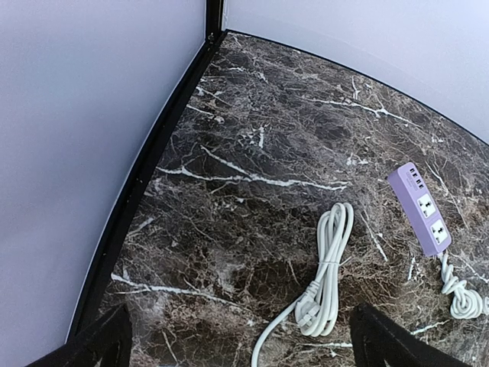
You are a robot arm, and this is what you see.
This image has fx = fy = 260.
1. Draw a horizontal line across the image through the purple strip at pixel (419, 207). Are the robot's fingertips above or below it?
below
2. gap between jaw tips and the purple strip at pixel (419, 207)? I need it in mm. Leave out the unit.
386
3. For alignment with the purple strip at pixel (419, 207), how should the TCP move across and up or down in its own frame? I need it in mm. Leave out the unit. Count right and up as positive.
286, -89
